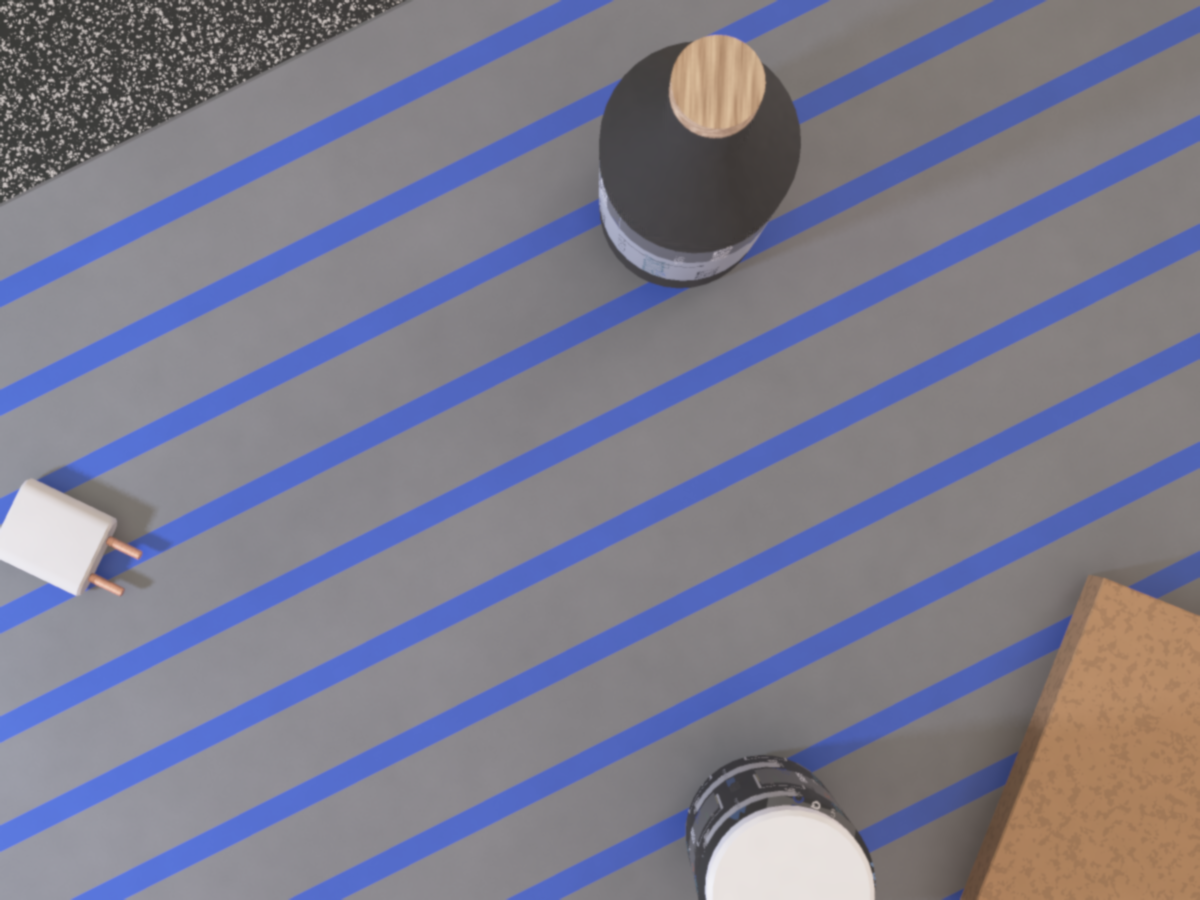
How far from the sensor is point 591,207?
939 millimetres

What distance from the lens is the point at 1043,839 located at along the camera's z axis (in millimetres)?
906

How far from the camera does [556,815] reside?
0.936 metres

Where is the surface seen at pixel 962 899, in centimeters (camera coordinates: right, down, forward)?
(16.8, 20.9, 93.0)

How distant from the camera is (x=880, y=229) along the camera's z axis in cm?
93.9

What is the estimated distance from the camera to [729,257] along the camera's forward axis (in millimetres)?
839

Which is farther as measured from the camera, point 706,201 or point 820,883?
point 820,883

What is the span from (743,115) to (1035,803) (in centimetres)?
40.7

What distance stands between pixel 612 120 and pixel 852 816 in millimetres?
369

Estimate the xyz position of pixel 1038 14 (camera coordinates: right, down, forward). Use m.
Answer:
(0.206, -0.204, 0.940)

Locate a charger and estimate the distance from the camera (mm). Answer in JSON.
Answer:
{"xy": [59, 538], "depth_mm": 923}

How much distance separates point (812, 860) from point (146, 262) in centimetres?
41.5

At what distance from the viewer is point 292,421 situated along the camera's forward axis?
0.938 metres

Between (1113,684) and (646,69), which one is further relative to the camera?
(1113,684)

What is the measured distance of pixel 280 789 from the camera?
3.070 ft

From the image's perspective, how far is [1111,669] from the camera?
907 mm

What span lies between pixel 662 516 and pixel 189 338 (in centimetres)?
23.7

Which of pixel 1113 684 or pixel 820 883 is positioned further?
pixel 1113 684
